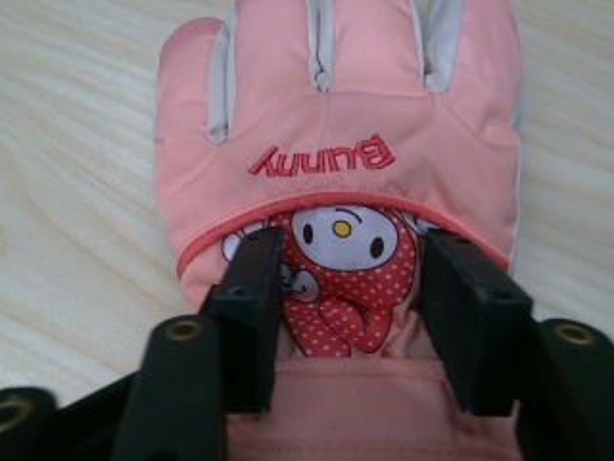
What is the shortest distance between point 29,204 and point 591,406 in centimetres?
15.7

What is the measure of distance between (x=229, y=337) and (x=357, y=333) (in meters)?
0.03

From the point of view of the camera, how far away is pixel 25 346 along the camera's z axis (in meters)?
0.12

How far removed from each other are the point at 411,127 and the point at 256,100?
0.04m

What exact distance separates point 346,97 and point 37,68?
0.422 feet

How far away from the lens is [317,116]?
97 mm

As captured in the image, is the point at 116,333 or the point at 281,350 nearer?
the point at 281,350

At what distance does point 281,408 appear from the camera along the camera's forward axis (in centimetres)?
8.2

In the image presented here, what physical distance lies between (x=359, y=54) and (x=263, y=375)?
3.14 inches

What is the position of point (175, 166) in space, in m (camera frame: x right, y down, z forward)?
(-0.033, -0.016, 0.105)

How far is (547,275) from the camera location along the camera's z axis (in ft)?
0.43

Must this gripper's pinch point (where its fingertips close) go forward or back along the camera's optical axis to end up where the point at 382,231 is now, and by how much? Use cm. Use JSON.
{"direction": "back", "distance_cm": 1.9}

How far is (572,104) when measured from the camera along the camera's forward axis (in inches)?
6.10

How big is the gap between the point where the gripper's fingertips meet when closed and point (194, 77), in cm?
6.4

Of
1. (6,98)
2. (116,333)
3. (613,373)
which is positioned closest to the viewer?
(613,373)

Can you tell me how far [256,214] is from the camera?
94 millimetres

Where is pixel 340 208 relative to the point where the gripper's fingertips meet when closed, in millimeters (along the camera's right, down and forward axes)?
(-3, -11, -19)

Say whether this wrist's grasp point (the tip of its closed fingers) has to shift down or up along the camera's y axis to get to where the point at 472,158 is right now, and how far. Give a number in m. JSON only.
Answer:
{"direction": "up", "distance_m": 0.023}

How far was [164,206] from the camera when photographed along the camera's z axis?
0.337 ft

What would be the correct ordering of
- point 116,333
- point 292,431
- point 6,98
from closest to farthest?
1. point 292,431
2. point 116,333
3. point 6,98

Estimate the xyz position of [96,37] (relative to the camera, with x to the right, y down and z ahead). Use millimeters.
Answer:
(-82, -75, 162)

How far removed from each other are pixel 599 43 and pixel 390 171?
0.14m

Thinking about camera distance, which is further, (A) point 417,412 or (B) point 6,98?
(B) point 6,98

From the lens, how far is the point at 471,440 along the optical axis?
0.08 metres

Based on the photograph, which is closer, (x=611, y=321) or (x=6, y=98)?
(x=611, y=321)

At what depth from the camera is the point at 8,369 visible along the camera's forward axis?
0.12 meters

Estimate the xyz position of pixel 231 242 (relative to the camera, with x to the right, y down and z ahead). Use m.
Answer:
(-0.017, 0.003, 0.096)
